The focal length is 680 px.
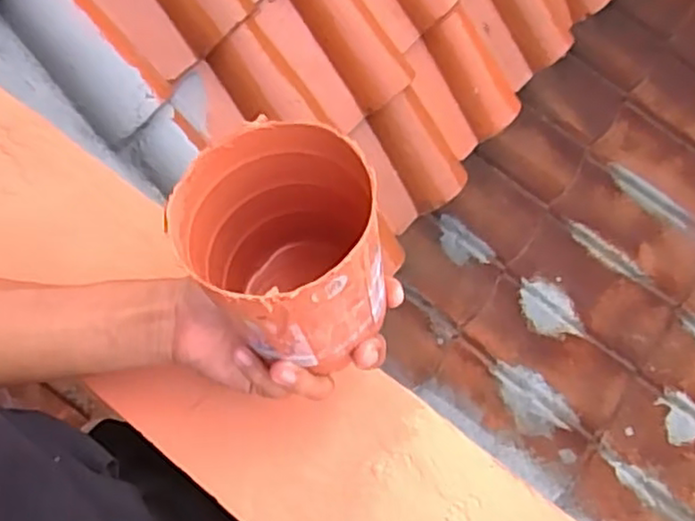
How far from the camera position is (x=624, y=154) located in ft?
5.928

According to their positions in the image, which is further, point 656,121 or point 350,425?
point 656,121

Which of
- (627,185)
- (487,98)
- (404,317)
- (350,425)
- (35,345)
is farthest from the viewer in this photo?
(627,185)

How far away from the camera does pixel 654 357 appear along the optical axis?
1675mm

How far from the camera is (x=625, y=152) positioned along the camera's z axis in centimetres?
181.0

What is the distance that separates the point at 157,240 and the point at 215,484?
18.0cm

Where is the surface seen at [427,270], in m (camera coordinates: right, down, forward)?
(0.190, 0.025, 1.633)

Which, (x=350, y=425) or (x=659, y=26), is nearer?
(x=350, y=425)

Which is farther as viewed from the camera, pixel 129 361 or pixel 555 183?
pixel 555 183

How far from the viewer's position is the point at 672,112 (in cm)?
185.2

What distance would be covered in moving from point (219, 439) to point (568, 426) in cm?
131.5

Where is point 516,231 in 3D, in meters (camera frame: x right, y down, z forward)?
(0.414, -0.071, 1.701)

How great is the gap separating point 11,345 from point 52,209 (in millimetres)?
136

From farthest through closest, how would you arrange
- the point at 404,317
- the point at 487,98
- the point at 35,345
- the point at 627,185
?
the point at 627,185 > the point at 404,317 > the point at 487,98 > the point at 35,345

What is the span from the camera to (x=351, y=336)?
1.153ft

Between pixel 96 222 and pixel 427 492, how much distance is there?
301mm

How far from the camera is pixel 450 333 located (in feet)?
5.318

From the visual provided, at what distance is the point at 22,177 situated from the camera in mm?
511

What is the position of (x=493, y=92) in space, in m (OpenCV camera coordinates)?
(0.280, -0.322, 1.324)

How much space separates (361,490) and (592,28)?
5.607ft

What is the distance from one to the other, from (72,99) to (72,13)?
117 mm

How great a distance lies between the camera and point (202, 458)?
1.461 ft

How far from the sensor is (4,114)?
0.526 m
